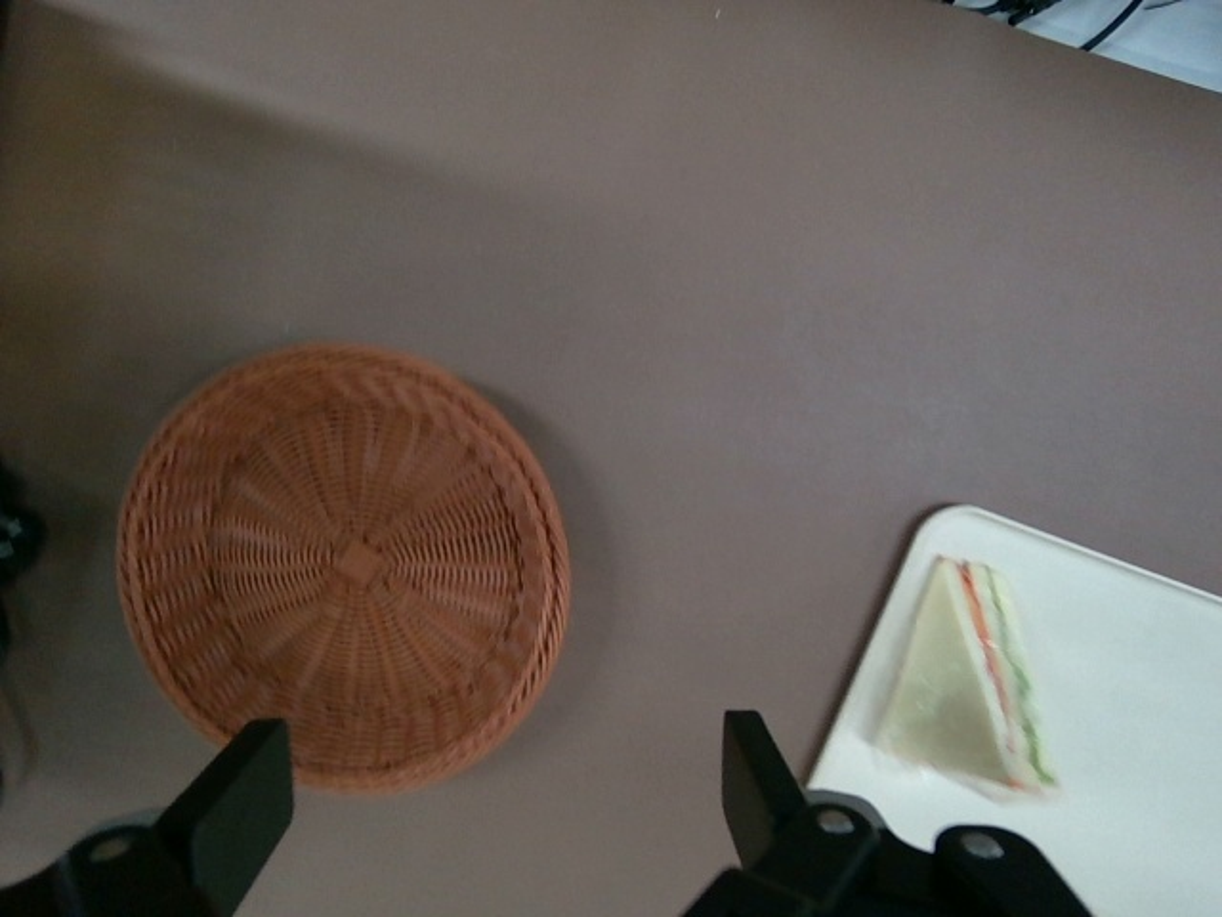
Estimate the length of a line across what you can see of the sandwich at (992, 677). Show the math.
Real size: about 12.4 cm
Edges: (960, 776), (1013, 615)
Size in the image = sqrt((1013 - 960)^2 + (776 - 615)^2) = 169 px
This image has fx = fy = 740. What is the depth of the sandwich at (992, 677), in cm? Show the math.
Distance from the camera = focal length * real size / size in the image = 740 * 12.4 / 169 = 54.3 cm
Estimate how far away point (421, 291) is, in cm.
50.4
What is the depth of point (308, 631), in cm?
52.0
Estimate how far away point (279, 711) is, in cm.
51.6
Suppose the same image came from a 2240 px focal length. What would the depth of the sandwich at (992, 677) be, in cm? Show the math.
Distance from the camera = focal length * real size / size in the image = 2240 * 12.4 / 169 = 164.4 cm
